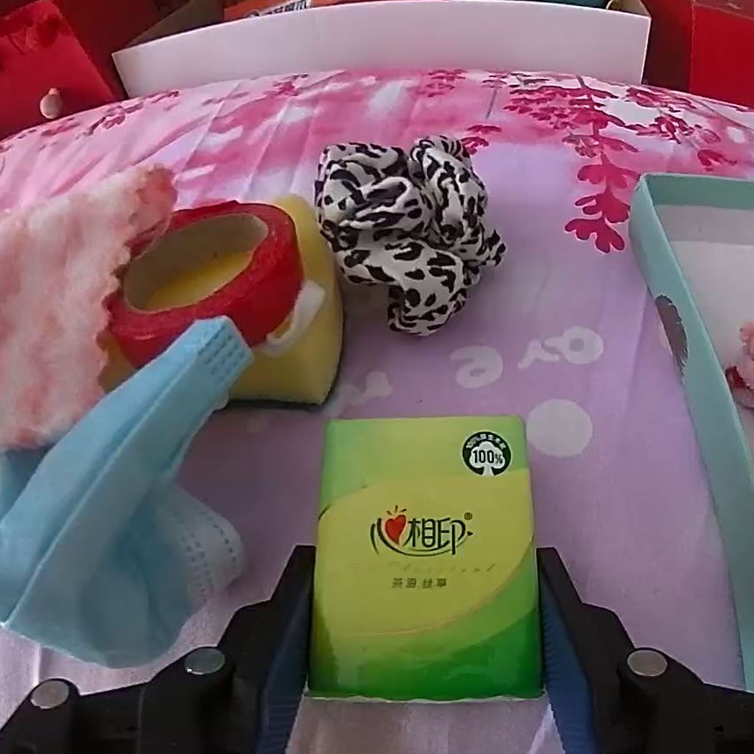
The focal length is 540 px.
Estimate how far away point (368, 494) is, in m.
0.114
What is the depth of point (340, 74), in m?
0.283
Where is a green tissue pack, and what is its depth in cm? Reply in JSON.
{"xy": [426, 609], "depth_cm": 10.2}
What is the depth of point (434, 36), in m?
0.286
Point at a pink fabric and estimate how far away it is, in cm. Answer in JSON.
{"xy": [3, 296], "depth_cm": 10.2}
